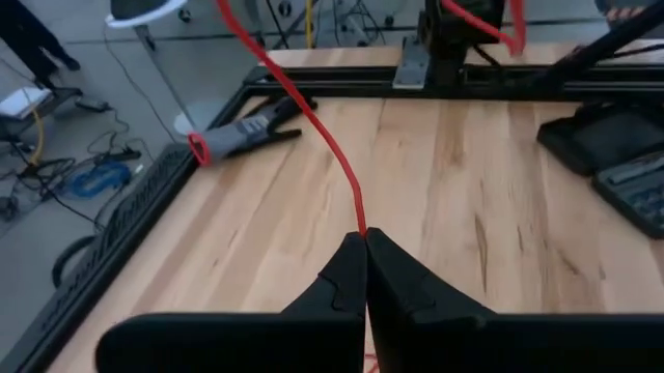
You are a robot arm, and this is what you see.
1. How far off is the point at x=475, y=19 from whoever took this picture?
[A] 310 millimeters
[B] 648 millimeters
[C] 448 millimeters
C
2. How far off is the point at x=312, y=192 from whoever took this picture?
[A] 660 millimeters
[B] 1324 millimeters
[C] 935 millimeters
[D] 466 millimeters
D
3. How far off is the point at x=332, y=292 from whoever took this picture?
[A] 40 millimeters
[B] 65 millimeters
B
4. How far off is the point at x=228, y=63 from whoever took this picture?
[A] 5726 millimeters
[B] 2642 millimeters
B
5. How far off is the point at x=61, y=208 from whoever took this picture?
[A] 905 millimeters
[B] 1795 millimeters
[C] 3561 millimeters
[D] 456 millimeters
B
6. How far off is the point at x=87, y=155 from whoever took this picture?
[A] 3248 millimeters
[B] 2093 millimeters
B
